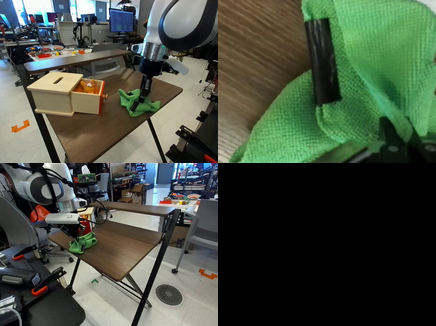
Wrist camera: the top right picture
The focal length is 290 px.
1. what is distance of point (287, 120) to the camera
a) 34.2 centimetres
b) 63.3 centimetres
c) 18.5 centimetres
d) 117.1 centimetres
c
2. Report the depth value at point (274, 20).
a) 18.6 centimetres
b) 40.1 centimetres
a
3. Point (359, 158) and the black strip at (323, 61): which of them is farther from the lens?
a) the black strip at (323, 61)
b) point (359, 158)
a
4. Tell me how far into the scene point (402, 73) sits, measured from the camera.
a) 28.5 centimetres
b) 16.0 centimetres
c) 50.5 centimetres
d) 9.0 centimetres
b
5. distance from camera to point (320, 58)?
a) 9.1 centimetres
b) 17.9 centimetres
b
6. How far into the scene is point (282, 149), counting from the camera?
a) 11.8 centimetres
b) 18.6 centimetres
b
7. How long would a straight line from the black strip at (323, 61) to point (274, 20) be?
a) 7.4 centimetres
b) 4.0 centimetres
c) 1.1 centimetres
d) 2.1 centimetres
b
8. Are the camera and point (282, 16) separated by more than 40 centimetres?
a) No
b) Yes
a
